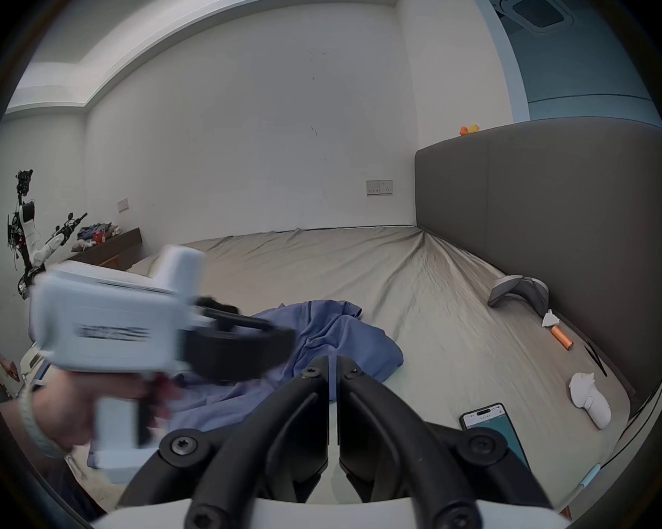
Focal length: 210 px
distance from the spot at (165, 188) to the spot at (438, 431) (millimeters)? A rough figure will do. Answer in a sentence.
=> The spot at (165, 188) and the spot at (438, 431) sit about 1847 millimeters from each other.
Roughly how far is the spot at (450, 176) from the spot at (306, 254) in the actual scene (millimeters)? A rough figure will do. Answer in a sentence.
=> The spot at (450, 176) and the spot at (306, 254) are 741 millimeters apart.
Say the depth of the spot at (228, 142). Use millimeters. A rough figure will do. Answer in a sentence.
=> The z-distance from the camera to the spot at (228, 142) is 1131 millimeters.
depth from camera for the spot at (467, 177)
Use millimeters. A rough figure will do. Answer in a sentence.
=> The camera is separated from the spot at (467, 177) by 672 millimeters.
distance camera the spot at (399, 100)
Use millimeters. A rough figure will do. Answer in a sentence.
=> Looking through the camera, the spot at (399, 100) is about 1049 millimeters away.
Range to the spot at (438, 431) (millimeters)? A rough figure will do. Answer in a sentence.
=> The distance from the camera to the spot at (438, 431) comes out to 49 millimeters.
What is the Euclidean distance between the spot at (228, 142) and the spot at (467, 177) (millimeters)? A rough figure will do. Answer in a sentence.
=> The straight-line distance between the spot at (228, 142) and the spot at (467, 177) is 1377 millimeters.
